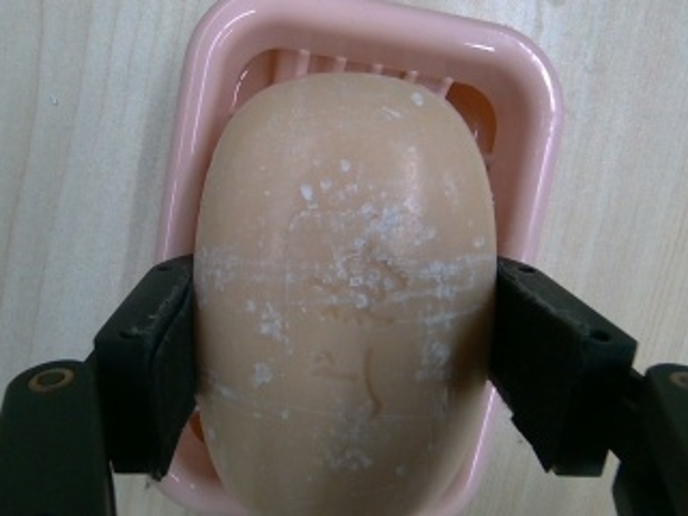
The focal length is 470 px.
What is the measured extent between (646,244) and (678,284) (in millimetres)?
18

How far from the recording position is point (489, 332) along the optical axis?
0.285 feet

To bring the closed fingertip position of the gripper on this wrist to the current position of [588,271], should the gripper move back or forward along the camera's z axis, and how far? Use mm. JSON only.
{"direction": "forward", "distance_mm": 36}

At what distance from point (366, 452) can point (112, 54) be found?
118 millimetres

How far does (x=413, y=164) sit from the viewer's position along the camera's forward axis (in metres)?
0.076

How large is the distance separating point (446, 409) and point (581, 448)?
2.0cm

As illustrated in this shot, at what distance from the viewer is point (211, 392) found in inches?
3.14

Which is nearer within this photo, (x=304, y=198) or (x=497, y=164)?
(x=304, y=198)

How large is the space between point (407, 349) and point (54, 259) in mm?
106

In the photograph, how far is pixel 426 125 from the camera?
0.259 ft

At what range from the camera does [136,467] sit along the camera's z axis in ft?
0.221

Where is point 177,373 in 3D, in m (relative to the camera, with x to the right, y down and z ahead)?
(-0.027, 0.019, 0.074)

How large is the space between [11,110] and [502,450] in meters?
0.177

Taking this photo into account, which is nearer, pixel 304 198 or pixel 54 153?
pixel 304 198

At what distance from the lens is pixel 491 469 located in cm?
15.5

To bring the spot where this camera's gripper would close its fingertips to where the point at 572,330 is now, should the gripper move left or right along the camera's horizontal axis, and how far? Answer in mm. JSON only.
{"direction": "right", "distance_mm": 35}

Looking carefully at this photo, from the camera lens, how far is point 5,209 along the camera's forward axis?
122 millimetres

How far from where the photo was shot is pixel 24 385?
2.36 inches

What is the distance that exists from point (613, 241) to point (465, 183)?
93 millimetres

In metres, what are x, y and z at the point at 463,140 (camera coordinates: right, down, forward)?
(0.020, -0.020, 0.083)

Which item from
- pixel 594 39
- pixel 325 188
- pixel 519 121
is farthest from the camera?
pixel 594 39

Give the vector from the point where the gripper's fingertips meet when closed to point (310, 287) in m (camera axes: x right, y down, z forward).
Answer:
(-0.004, -0.003, -0.040)

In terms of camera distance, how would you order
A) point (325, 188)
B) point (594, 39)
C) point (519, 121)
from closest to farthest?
point (325, 188)
point (519, 121)
point (594, 39)

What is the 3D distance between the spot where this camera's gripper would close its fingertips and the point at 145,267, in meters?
0.058

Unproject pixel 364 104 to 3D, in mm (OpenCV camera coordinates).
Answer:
(3, -25, 78)

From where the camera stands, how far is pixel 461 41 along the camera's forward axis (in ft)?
0.346

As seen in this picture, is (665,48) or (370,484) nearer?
(370,484)
